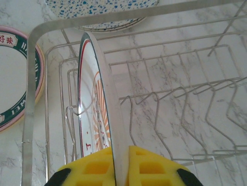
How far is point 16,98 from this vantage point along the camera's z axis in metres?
0.249

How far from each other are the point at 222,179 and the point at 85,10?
37.6 centimetres

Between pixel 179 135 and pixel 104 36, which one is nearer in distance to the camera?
pixel 179 135

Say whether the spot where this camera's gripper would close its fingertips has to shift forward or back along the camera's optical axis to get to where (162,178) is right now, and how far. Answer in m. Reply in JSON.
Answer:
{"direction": "back", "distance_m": 0.035}

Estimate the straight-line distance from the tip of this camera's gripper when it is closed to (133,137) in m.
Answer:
0.156

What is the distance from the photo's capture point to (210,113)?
0.834 ft

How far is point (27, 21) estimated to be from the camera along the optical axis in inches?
12.35

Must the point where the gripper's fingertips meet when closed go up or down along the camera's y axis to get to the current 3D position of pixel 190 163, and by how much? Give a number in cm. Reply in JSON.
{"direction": "down", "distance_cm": 7.1}

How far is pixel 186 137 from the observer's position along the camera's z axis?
0.244 metres

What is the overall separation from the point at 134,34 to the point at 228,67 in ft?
0.610

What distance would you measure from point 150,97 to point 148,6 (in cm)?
17.8

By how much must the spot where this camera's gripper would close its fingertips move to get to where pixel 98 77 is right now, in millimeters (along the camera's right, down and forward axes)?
(-24, -51, 48)

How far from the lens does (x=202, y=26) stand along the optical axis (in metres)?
0.303

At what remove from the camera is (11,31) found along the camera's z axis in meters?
0.272

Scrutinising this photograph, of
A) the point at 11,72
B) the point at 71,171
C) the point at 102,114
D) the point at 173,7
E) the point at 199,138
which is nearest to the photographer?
the point at 71,171

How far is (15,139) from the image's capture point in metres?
0.246

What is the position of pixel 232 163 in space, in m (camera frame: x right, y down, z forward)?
(0.168, 0.106, 0.231)

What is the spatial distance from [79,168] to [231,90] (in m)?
0.292

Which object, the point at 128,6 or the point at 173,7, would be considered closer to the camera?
the point at 173,7

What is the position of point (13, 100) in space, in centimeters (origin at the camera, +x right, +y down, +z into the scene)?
(-18.2, 1.0, 24.9)

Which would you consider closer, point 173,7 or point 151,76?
point 173,7

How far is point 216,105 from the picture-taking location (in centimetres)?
25.8

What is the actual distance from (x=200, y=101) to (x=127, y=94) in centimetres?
12.7

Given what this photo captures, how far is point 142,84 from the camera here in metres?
0.270

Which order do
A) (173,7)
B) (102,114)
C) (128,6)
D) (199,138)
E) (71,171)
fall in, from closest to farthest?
(71,171), (102,114), (173,7), (199,138), (128,6)

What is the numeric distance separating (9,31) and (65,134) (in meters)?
0.212

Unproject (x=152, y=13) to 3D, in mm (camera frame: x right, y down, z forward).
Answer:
(36, -98, 184)
